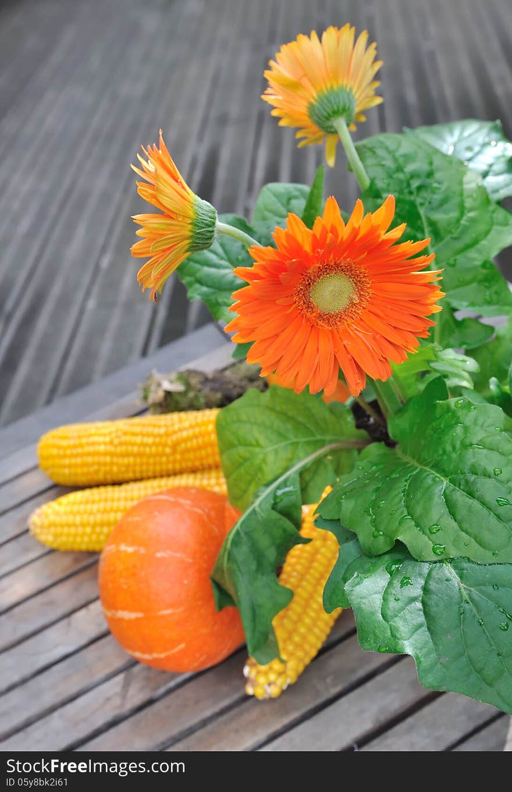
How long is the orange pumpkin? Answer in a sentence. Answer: The true length of the orange pumpkin, not its pixel size, is 118mm.
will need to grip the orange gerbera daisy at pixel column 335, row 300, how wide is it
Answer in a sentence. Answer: A gripper closing on the orange gerbera daisy at pixel column 335, row 300 needs an opening of about 102mm.
